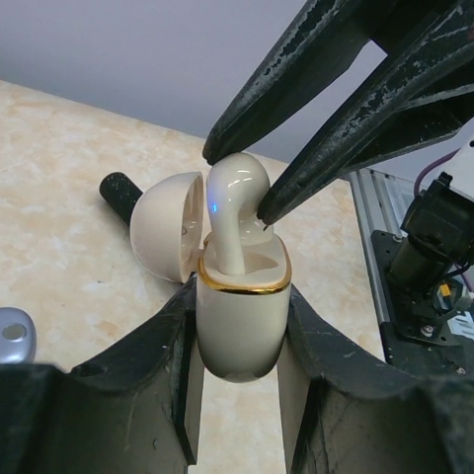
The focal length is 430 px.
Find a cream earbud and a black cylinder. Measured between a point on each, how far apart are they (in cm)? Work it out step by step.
Cream earbud: at (239, 180), depth ≈ 9.3 cm
Black cylinder: at (119, 192), depth ≈ 49.5 cm
Gap in the image plane ≈ 14.4 cm
Depth gap = 49.5 − 9.3 = 40.2 cm
Total distance = √(gap in the image plane² + depth gap²) = √(14.4² + 40.2²) = 42.7 cm
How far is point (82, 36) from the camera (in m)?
0.712
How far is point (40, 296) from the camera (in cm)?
39.1
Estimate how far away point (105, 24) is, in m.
0.698
